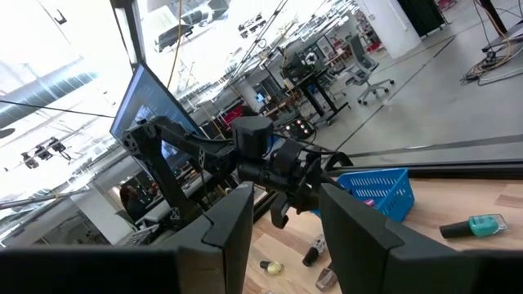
(1) As the image shows it, is the teal nail polish bottle @ x=485, y=224 left or right of the blue basket @ x=382, y=186?
Solution: right
(2) To get to the blue basket @ x=382, y=186, which way along the depth axis does the teal nail polish bottle @ x=485, y=224 move, closer to the camera or farther from it?
Solution: farther
(3) Up or down: which image direction moves the gripper away from the teal nail polish bottle @ x=485, y=224?
Solution: up
